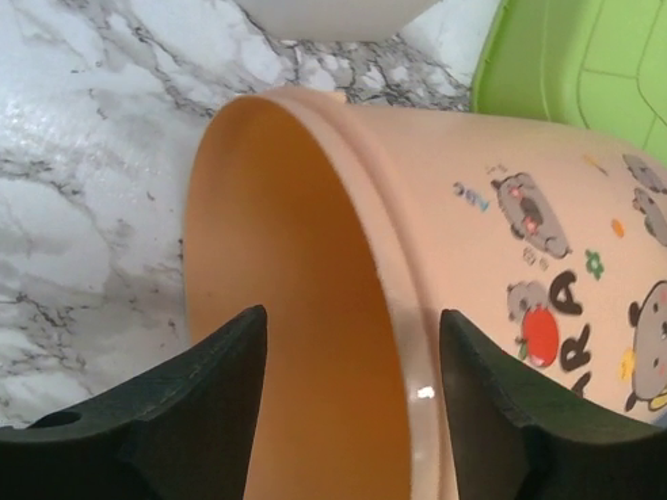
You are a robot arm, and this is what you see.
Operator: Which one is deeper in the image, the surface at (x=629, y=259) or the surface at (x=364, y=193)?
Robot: the surface at (x=629, y=259)
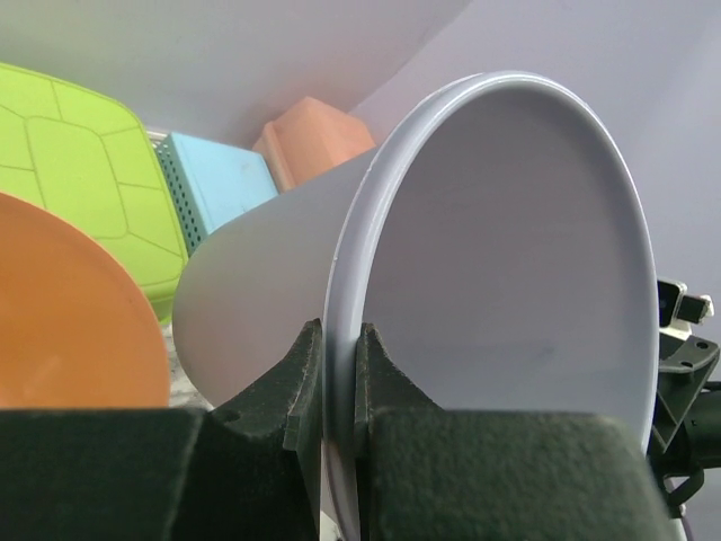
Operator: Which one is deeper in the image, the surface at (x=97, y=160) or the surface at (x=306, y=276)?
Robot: the surface at (x=97, y=160)
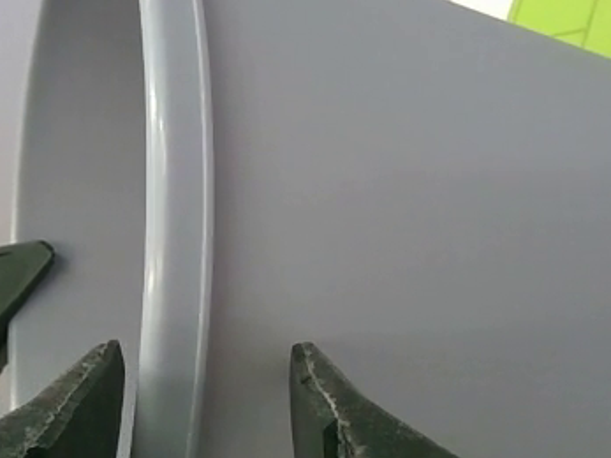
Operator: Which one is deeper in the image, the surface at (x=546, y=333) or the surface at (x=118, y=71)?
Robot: the surface at (x=118, y=71)
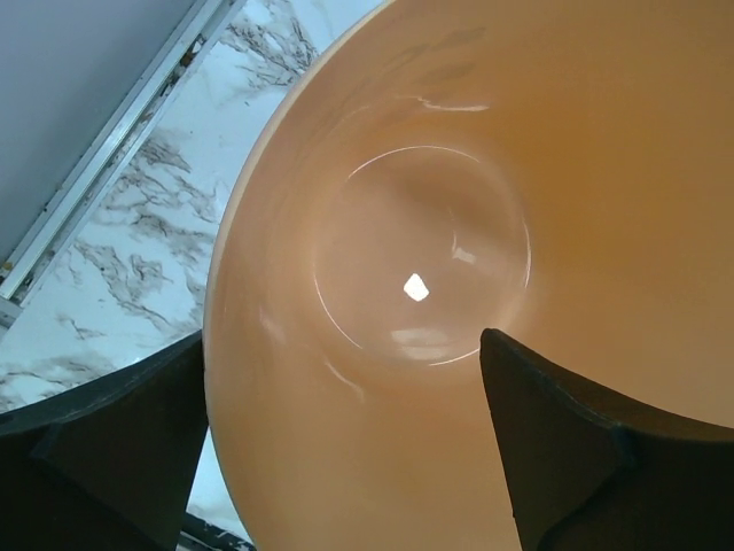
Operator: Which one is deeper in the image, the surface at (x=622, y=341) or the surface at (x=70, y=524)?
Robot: the surface at (x=622, y=341)
